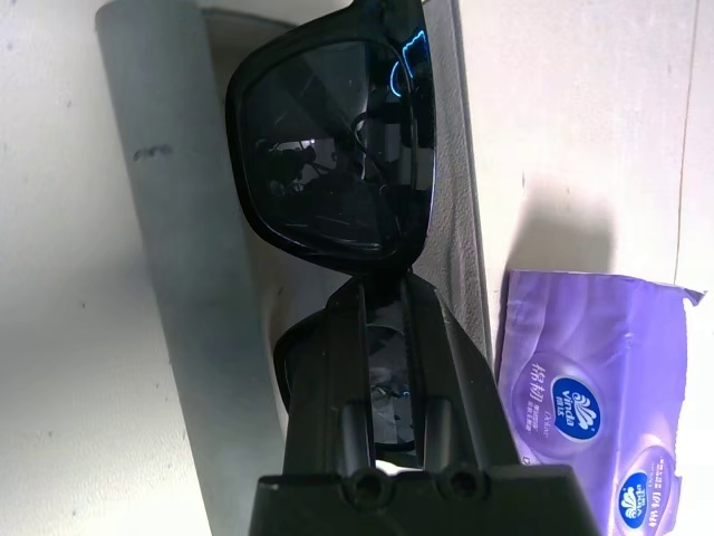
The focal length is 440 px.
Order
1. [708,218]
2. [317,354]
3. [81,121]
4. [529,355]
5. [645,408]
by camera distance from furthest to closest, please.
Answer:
[708,218]
[529,355]
[645,408]
[81,121]
[317,354]

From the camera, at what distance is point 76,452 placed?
12.4cm

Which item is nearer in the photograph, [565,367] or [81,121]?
[81,121]

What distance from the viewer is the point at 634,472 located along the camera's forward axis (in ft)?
0.577

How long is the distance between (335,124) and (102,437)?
0.113 m

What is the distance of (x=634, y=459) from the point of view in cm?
17.5

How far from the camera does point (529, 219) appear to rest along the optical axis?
22.0cm

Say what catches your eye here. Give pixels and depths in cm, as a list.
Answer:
- sunglasses (334, 156): 12.0 cm

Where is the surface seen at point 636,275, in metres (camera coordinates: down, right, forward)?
(0.005, 0.185, 0.282)

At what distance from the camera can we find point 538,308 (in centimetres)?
21.3

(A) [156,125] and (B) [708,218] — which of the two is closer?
(A) [156,125]

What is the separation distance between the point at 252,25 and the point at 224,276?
0.082m

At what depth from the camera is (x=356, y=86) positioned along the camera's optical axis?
11.6 centimetres

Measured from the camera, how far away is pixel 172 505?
0.140m

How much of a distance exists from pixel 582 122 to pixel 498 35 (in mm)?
76

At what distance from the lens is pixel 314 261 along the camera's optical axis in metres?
0.128

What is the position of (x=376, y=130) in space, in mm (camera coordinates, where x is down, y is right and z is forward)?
(-37, 7, 117)

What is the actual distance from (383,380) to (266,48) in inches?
3.89
